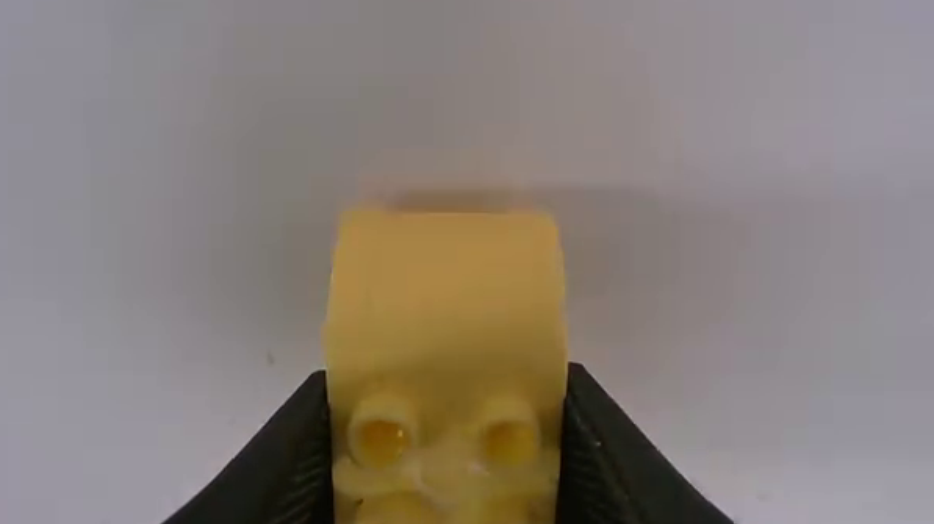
How much up-down offset separates the small yellow block at (446,293) from the TCP's approach line in the tool frame? A rough figure will do.
Should be 2 cm up.
